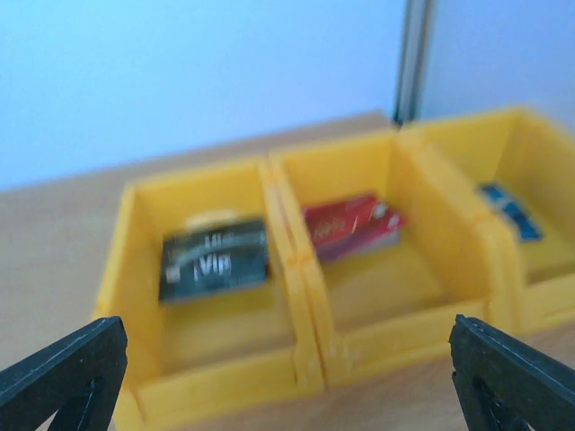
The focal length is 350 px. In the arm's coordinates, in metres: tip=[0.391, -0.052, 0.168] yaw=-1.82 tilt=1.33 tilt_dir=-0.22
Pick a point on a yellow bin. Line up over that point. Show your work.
Yellow bin: at (512, 147)
Going straight down, the gripper lands: below the picture
Error right in the picture ≈ 0.202 m
Error up in the picture ≈ 0.243 m
Picture right, in the arm's axes = (cos(yaw), sin(yaw)) = (cos(-1.82), sin(-1.82)) = (-0.247, -0.969)
Picture up, in the arm's axes = (-sin(yaw), cos(yaw)) = (0.969, -0.247)
Move = error right × picture right + error up × picture up = 0.202 × (-0.247, -0.969) + 0.243 × (0.969, -0.247) = (0.186, -0.256) m
Target = tip + move = (0.391, -0.052) + (0.186, -0.256) = (0.577, -0.308) m
Length of the move = √(0.186² + (-0.256)²) = 0.316 m
Already lined up (within 0.02 m)? 0.316 ≥ 0.02, so no
